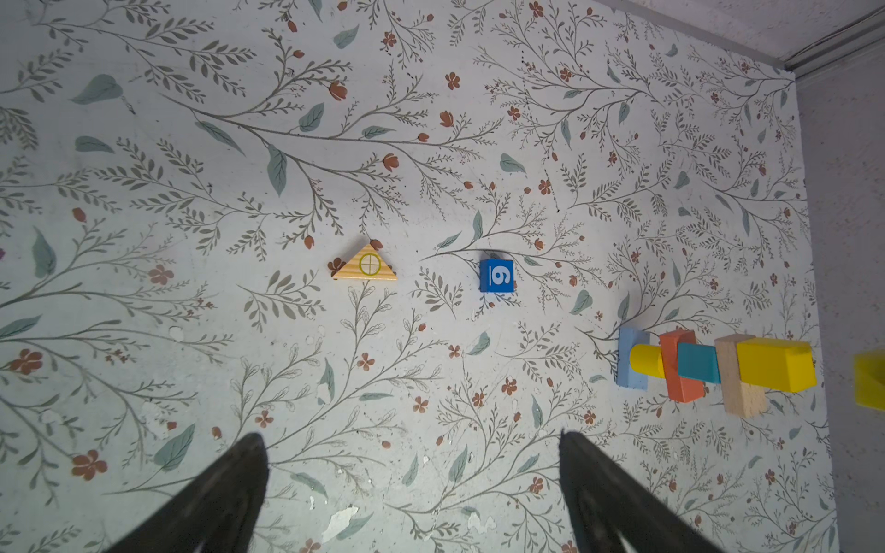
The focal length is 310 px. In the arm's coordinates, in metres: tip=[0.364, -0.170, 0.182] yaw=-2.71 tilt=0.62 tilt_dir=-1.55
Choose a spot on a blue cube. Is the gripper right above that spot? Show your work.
Blue cube: at (496, 269)
Going straight down, the gripper lands at: (355, 358)
Gap right in the picture ≈ 0.130 m
Gap up in the picture ≈ 0.074 m
Picture right, in the arm's axes = (cos(yaw), sin(yaw)) = (cos(-2.71), sin(-2.71)) = (-0.908, -0.418)
Picture up, in the arm's axes = (-sin(yaw), cos(yaw)) = (0.418, -0.908)
Move = gap right × picture right + gap up × picture up = 0.130 × (-0.908, -0.418) + 0.074 × (0.418, -0.908) = (-0.087, -0.122) m
Goal = tip + move = (0.364, -0.170) + (-0.087, -0.122) = (0.277, -0.292) m
Length of the move = √((-0.087)² + (-0.122)²) = 0.150 m
Lined up (within 0.02 m)? 0.150 ≥ 0.02, so no
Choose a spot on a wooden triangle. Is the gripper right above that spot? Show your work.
Wooden triangle: at (367, 267)
Going straight down, the gripper lands at: (355, 358)
Gap right in the picture ≈ 0.007 m
Gap up in the picture ≈ 0.073 m
Picture right, in the arm's axes = (cos(yaw), sin(yaw)) = (cos(-2.71), sin(-2.71)) = (-0.908, -0.418)
Picture up, in the arm's axes = (-sin(yaw), cos(yaw)) = (0.418, -0.908)
Move = gap right × picture right + gap up × picture up = 0.007 × (-0.908, -0.418) + 0.073 × (0.418, -0.908) = (0.024, -0.069) m
Goal = tip + move = (0.364, -0.170) + (0.024, -0.069) = (0.388, -0.239) m
Length of the move = √(0.024² + (-0.069)²) = 0.073 m
Lined up (within 0.02 m)? 0.073 ≥ 0.02, so no
